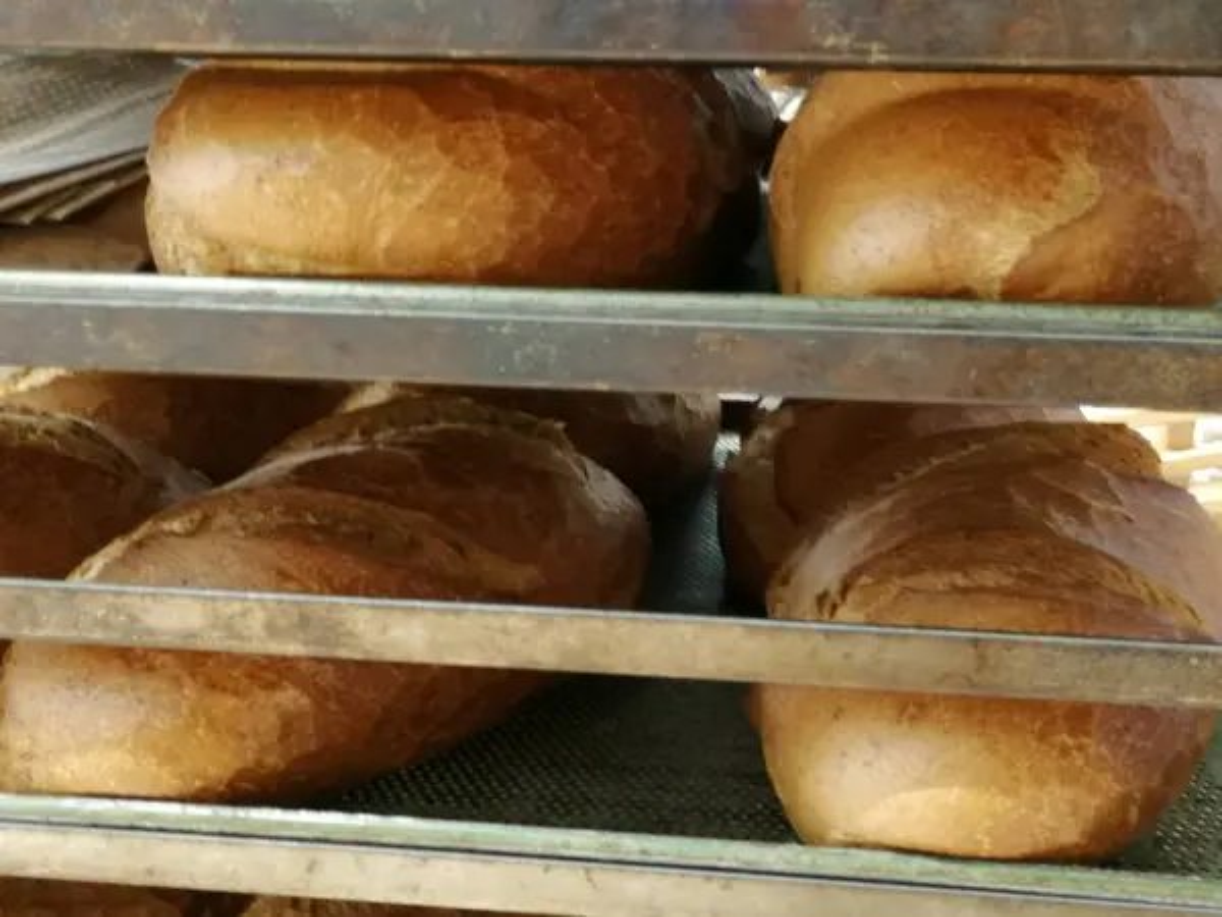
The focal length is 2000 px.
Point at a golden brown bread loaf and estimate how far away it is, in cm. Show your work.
Pixel: (453, 172)
Opposite edges: (153, 178), (752, 166)
Size in pixels = √((752 − 153)² + (178 − 166)²) = 599 px
Actual size ≈ 27.0 cm
Distance = focal length × actual size ÷ size in pixels = 2000 × 27.0 ÷ 599 = 90.2 cm
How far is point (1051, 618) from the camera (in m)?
0.876
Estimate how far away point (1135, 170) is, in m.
0.865
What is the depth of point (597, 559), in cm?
105.0
